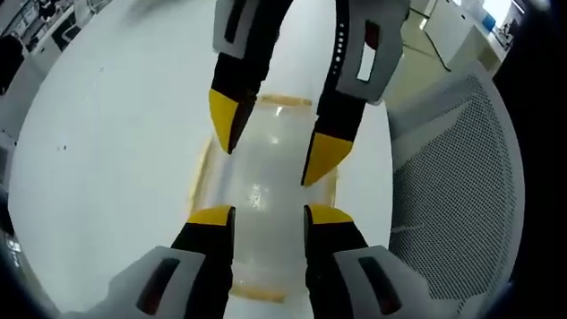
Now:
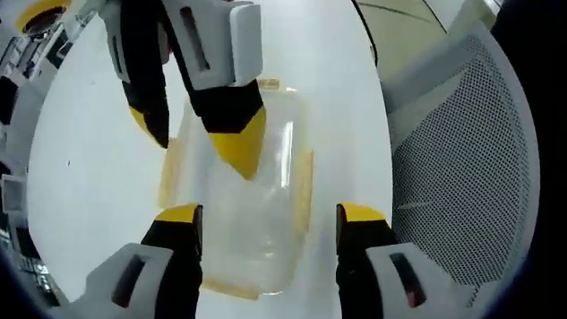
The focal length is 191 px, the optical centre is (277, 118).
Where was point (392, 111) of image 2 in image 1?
[395, 138]
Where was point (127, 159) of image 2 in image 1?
[134, 153]
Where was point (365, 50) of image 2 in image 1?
hidden
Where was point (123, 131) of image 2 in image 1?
[131, 123]
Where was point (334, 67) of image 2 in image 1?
hidden
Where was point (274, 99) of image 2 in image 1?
[297, 114]
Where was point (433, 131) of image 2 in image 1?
[430, 157]
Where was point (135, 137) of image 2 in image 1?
[145, 131]
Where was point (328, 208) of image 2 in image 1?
hidden
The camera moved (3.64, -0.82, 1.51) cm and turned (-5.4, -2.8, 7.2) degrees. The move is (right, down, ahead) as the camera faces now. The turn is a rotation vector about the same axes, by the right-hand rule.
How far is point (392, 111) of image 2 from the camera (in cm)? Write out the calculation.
In image 1: (395, 138)
Lens distortion: too large to triangulate
Estimated depth ≈ 24.9 cm
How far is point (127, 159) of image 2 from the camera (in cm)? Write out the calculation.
In image 1: (134, 153)
Lens distortion: too large to triangulate
Estimated depth ≈ 22.5 cm
